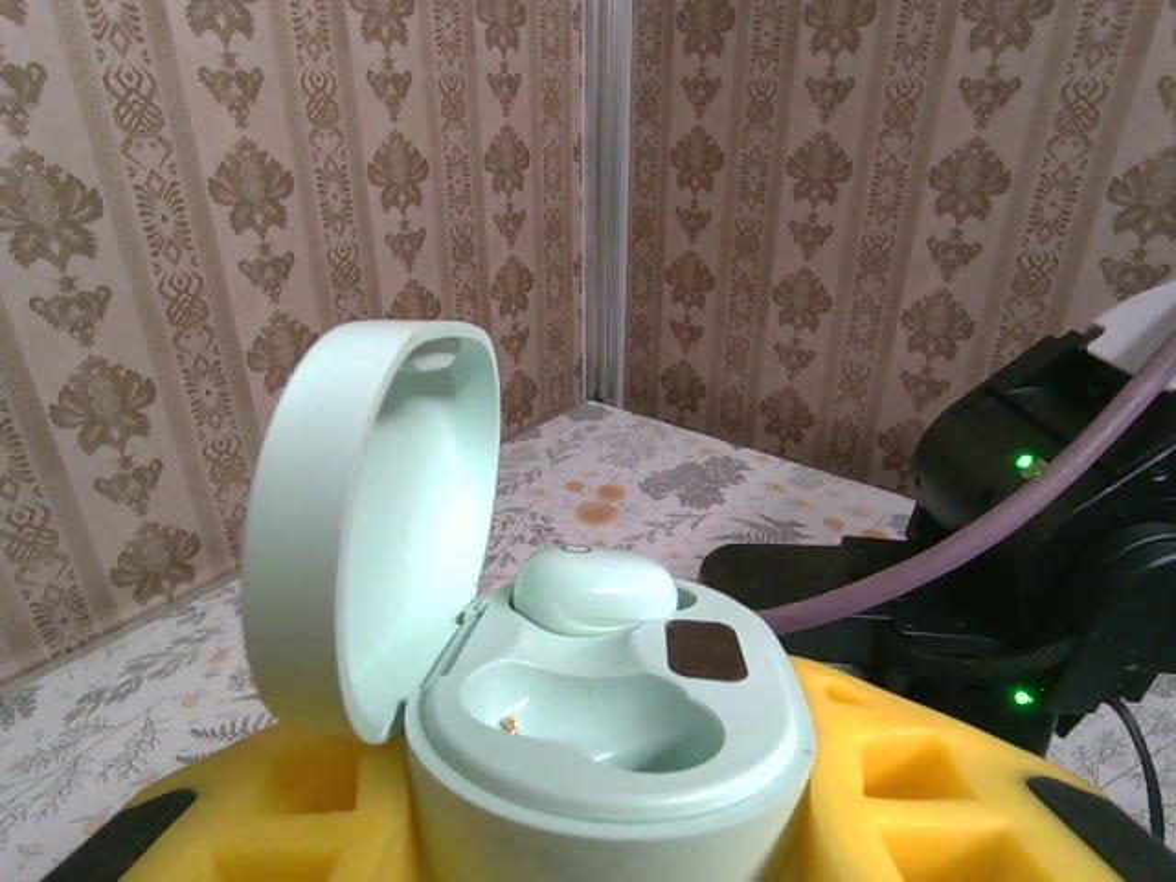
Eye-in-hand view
Operator: What length does the seated earbud located at [574, 588] have?
Robot: 21 mm.
Operator: Could you estimate how far the charging case located at [644, 752] is from the camera?
Robot: 68 mm.
Operator: Let me check the distance from the charging case located at [644, 752] to the seated earbud located at [574, 588].
Robot: 24 mm.
